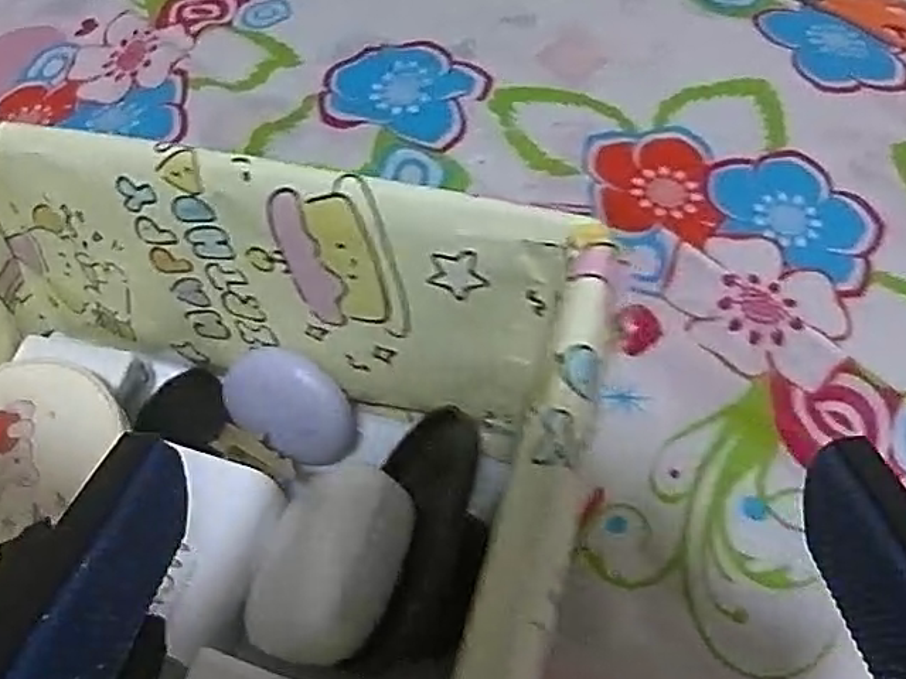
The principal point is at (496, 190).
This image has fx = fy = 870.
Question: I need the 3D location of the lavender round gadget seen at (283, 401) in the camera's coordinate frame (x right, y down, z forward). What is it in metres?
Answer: (-0.056, 0.050, 0.223)

